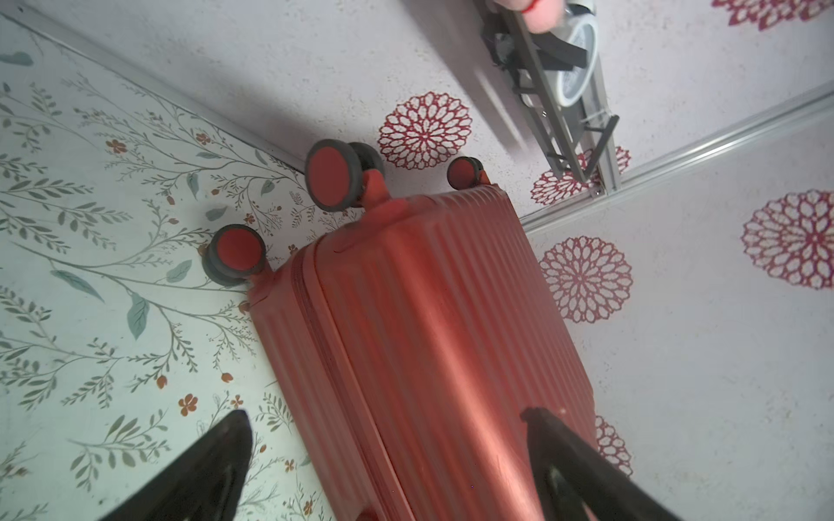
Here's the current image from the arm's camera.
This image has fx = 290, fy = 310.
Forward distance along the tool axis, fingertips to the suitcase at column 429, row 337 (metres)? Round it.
0.10 metres
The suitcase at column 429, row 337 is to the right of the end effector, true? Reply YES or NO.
YES
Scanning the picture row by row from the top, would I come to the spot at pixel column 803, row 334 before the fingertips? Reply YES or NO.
YES
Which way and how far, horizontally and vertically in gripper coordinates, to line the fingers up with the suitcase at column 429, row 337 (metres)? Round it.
0.02 metres to the right, 0.06 metres down
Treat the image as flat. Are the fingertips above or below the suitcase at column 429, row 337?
below
